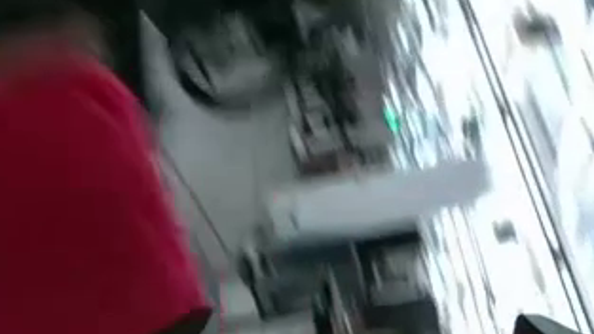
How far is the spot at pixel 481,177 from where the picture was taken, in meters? 4.54 meters.
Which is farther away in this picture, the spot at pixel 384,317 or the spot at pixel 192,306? The spot at pixel 384,317.
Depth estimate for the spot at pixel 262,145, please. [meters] 4.98 meters.
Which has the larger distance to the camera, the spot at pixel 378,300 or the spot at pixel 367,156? The spot at pixel 367,156.
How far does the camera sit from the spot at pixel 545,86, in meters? 4.38 meters.
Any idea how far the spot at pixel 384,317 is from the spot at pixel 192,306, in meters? 3.43 meters.
